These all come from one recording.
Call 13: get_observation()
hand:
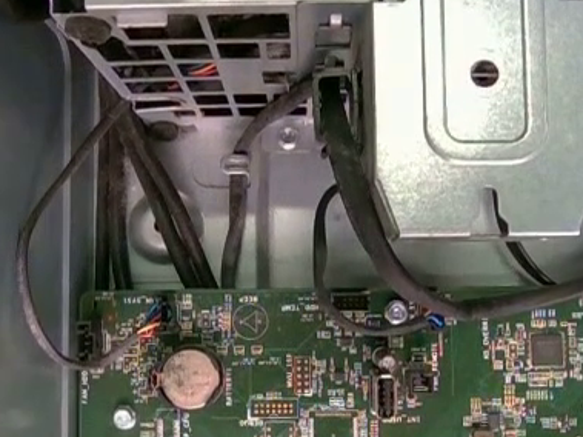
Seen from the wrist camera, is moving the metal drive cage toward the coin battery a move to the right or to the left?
left
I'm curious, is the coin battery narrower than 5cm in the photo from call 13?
Yes.
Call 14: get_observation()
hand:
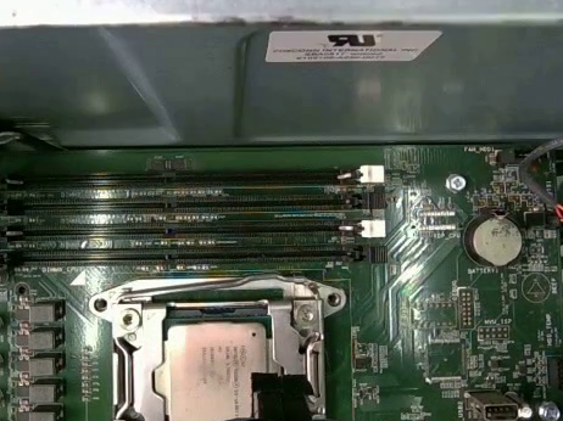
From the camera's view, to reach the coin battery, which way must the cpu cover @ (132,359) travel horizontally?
right
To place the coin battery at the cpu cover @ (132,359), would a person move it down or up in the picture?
down
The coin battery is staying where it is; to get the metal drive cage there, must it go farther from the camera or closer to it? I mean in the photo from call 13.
farther
